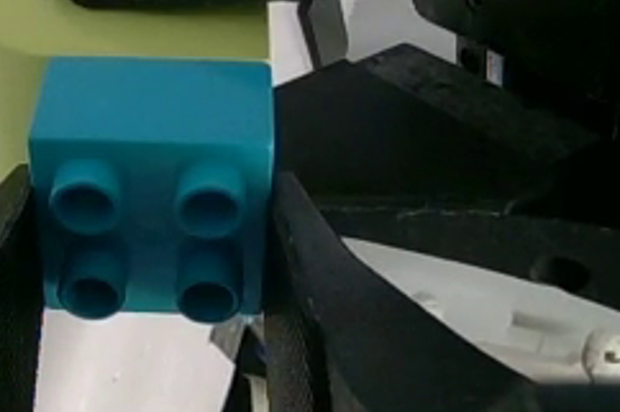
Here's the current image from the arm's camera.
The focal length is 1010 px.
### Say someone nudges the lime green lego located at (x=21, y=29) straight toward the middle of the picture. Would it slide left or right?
right

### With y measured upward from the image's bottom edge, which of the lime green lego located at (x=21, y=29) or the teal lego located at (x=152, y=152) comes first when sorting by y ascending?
the teal lego

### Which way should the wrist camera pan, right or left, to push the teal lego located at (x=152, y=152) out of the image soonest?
right

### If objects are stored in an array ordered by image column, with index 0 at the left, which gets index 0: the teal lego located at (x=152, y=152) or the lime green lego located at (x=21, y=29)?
the lime green lego

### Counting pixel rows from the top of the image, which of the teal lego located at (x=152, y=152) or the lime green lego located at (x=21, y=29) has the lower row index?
the lime green lego

